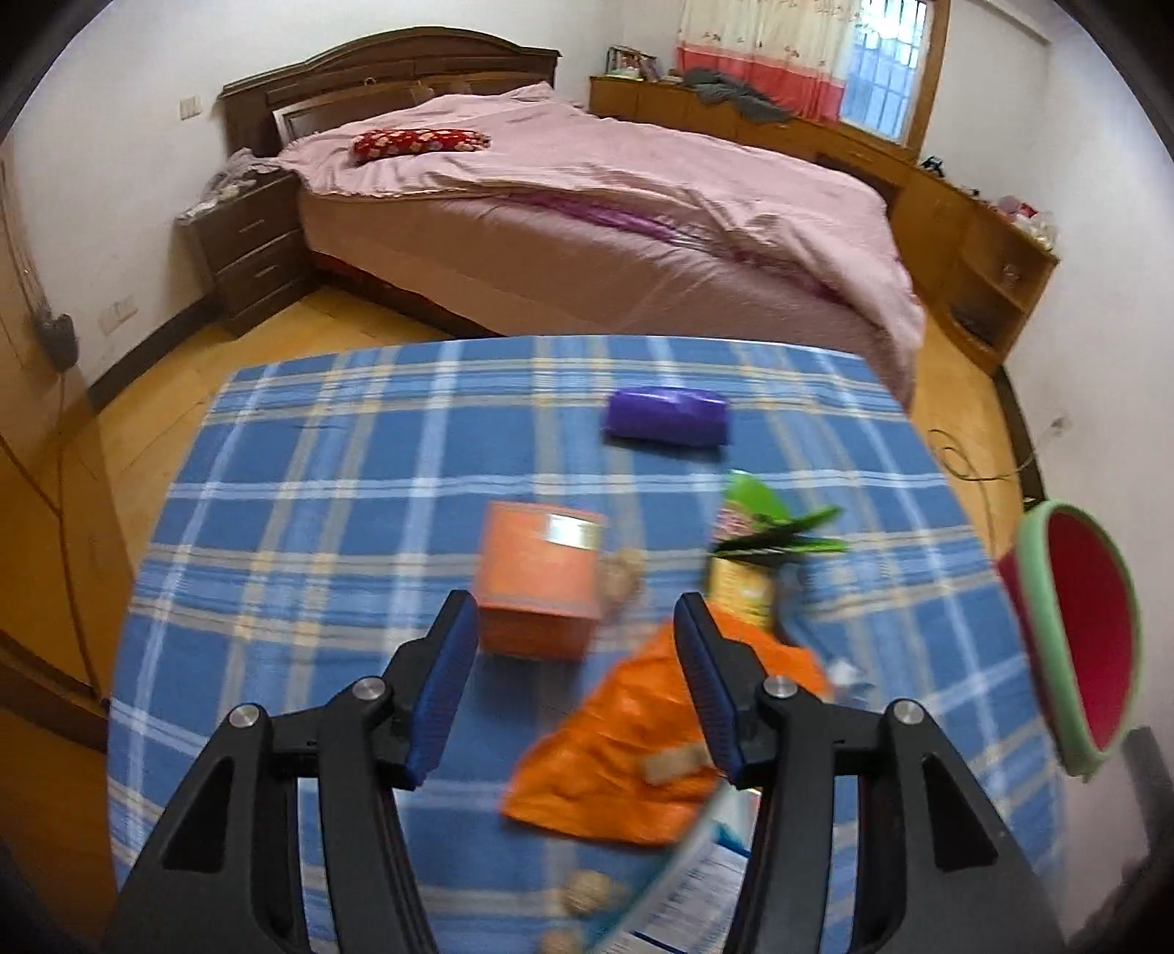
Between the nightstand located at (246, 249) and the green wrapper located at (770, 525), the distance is 174.1 centimetres.
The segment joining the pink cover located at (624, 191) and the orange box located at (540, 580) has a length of 86.0 centimetres.
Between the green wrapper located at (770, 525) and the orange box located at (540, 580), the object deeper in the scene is the green wrapper.
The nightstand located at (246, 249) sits 107.5 centimetres from the camera.
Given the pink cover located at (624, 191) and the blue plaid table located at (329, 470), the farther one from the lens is the pink cover.
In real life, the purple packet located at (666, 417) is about 7.2 centimetres long.
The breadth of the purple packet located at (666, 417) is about 3.6 centimetres.
